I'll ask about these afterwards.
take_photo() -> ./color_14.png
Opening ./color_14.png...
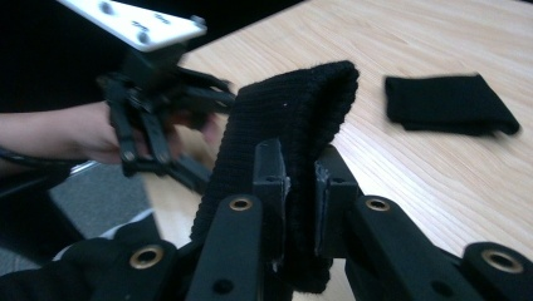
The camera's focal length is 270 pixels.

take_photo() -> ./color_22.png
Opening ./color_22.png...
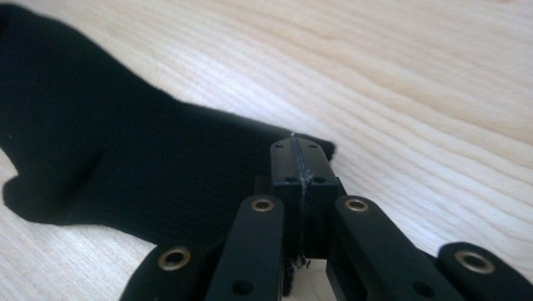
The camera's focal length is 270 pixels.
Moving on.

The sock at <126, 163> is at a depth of 126 millimeters.
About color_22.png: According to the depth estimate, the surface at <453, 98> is 155 millimeters from the camera.
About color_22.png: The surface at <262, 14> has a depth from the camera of 190 millimeters.
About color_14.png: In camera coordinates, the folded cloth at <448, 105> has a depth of 278 millimeters.
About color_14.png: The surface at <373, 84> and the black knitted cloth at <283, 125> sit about 295 millimeters from each other.
